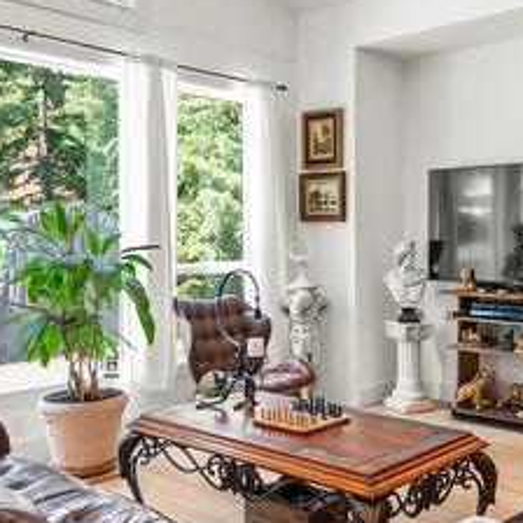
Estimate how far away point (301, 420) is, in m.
2.69
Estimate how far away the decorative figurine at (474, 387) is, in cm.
475.8
